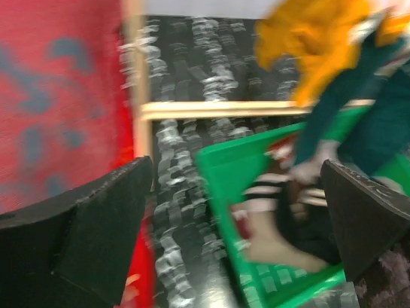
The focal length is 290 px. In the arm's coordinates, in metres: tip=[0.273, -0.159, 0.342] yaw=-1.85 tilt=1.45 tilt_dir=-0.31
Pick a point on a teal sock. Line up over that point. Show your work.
Teal sock: at (399, 109)
Where the gripper would land: (181, 264)
Gap right in the image ≈ 0.210 m
Gap up in the image ≈ 0.138 m
Image right, in the arm's axes = (cos(yaw), sin(yaw)) = (cos(-1.85), sin(-1.85)) = (-0.276, -0.961)
Image up, in the arm's axes = (-sin(yaw), cos(yaw)) = (0.961, -0.276)
Move = gap right × image right + gap up × image up = 0.210 × (-0.276, -0.961) + 0.138 × (0.961, -0.276) = (0.075, -0.240) m
New position = tip + move = (0.273, -0.159) + (0.075, -0.240) = (0.348, -0.399) m
Distance to move = √(0.075² + (-0.240)²) = 0.251 m
Lined up before the move (within 0.02 m)? 0.251 ≥ 0.02, so no
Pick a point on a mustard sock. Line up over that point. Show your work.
Mustard sock: at (323, 22)
Where the gripper would land: (181, 264)
Gap right in the image ≈ 0.112 m
Gap up in the image ≈ 0.225 m
Image right, in the arm's axes = (cos(yaw), sin(yaw)) = (cos(-1.85), sin(-1.85)) = (-0.276, -0.961)
Image up, in the arm's axes = (-sin(yaw), cos(yaw)) = (0.961, -0.276)
Move = gap right × image right + gap up × image up = 0.112 × (-0.276, -0.961) + 0.225 × (0.961, -0.276) = (0.185, -0.170) m
New position = tip + move = (0.273, -0.159) + (0.185, -0.170) = (0.458, -0.329) m
Distance to move = √(0.185² + (-0.170)²) = 0.251 m
Lined up before the move (within 0.02 m)? 0.251 ≥ 0.02, so no
